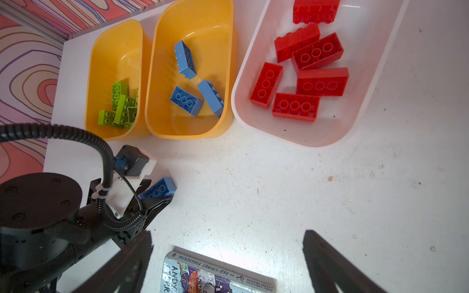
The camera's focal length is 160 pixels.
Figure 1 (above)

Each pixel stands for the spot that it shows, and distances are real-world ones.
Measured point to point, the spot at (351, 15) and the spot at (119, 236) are 48 centimetres apart.
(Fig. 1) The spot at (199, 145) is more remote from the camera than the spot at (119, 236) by 8 centimetres.
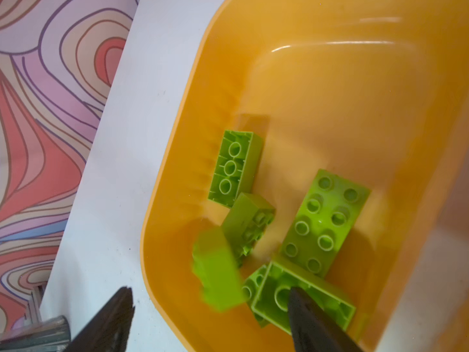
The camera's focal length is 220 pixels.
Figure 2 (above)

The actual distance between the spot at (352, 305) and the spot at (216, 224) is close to 13 centimetres.
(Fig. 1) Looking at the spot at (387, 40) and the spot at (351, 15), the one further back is the spot at (351, 15).
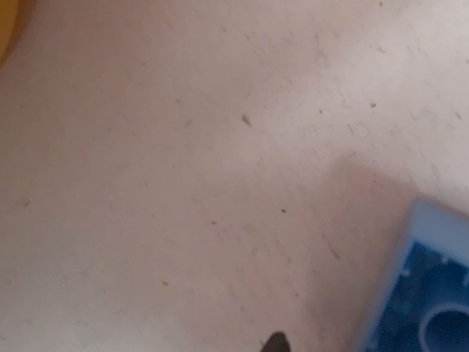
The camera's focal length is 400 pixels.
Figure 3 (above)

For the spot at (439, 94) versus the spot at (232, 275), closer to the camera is the spot at (439, 94).
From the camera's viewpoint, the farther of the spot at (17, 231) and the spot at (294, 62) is the spot at (17, 231).
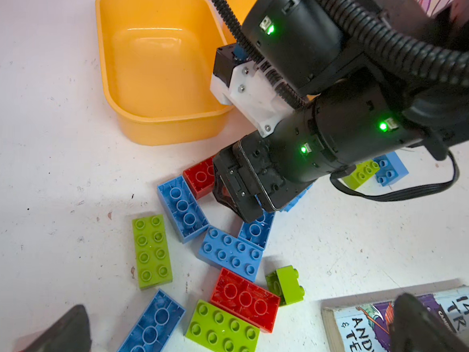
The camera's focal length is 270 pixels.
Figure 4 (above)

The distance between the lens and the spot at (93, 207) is 29 centimetres.
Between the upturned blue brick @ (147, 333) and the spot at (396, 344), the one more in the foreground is the spot at (396, 344).
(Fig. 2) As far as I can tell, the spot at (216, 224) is 22 centimetres from the camera.
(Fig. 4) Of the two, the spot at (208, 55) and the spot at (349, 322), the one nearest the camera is the spot at (349, 322).
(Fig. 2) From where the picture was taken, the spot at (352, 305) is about 13 centimetres away.
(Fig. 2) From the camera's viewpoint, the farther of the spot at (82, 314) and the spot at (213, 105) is the spot at (82, 314).
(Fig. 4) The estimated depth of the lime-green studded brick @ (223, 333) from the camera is 25 centimetres.
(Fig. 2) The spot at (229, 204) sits 19 centimetres from the camera.
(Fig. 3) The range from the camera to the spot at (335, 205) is 10 centimetres.
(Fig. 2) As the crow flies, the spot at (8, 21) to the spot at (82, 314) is 46 centimetres.
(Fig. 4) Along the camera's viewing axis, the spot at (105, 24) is 36 centimetres out.
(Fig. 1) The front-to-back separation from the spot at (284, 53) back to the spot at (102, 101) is 13 centimetres.
